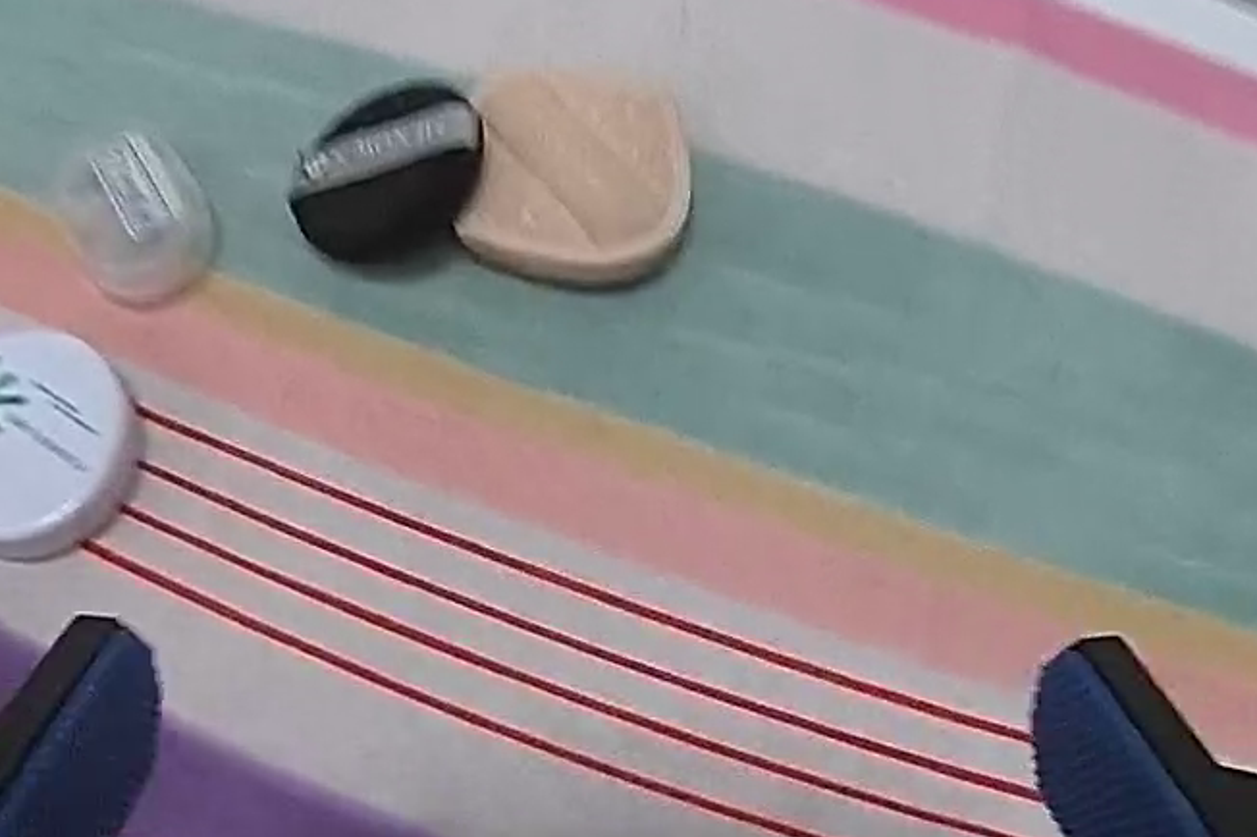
If the beige puff at x=585, y=176 slid into the black round puff at x=384, y=168, which way would the black round puff at x=384, y=168 get knocked from the camera's view, right or left?
left

Pushing the black round puff at x=384, y=168 away from the beige puff at x=585, y=176: right or left, camera view?
left

